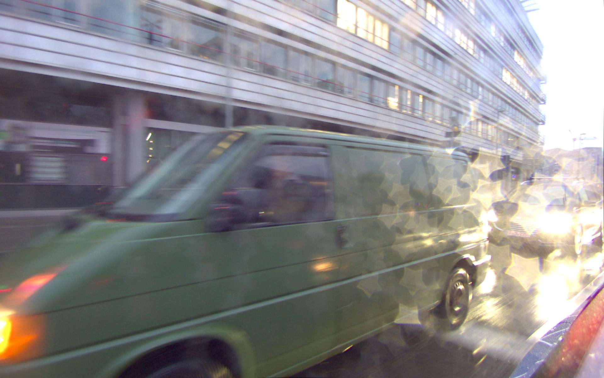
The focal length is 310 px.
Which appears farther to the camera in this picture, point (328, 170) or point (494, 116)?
point (494, 116)

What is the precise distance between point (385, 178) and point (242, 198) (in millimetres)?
1541

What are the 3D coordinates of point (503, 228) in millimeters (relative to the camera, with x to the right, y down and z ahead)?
(4897, 987, 7457)

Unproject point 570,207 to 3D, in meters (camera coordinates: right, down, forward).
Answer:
(6.24, 0.49, 7.14)

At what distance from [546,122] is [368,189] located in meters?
63.7

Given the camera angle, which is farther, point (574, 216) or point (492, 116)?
point (492, 116)

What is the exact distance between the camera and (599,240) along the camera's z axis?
872 cm

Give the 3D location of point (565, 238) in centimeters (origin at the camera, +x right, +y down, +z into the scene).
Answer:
(581, 111, 677)

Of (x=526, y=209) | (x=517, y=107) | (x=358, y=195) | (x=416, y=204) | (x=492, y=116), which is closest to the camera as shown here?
(x=358, y=195)

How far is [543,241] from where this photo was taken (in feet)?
22.7

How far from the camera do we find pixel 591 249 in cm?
745

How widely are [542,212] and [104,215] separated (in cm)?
856

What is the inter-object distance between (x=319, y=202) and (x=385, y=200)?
0.55 metres

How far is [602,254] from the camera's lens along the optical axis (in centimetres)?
694

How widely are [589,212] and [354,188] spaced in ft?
27.6

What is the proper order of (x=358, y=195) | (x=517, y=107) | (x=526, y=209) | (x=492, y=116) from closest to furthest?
1. (x=358, y=195)
2. (x=526, y=209)
3. (x=492, y=116)
4. (x=517, y=107)

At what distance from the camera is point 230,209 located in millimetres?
3439

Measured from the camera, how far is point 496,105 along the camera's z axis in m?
31.4

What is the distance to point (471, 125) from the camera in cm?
2677

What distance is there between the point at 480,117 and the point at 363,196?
31.5 meters

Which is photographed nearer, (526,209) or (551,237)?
(551,237)

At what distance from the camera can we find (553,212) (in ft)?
23.1

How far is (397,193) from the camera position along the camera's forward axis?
2622 millimetres
